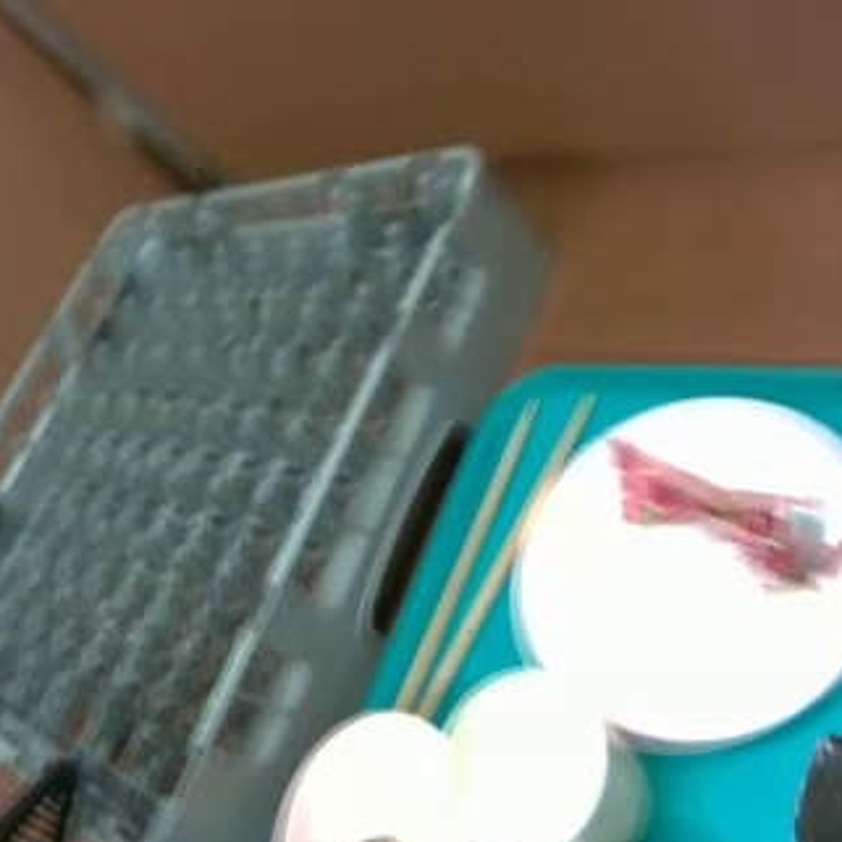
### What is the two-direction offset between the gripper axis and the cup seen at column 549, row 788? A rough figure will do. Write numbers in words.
Right: seven centimetres and down: twenty centimetres

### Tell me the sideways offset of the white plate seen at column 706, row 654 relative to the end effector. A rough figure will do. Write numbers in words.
Right: sixteen centimetres

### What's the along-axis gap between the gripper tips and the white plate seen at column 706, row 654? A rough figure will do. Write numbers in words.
Twenty-seven centimetres

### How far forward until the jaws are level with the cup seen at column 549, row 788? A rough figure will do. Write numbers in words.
Twenty centimetres

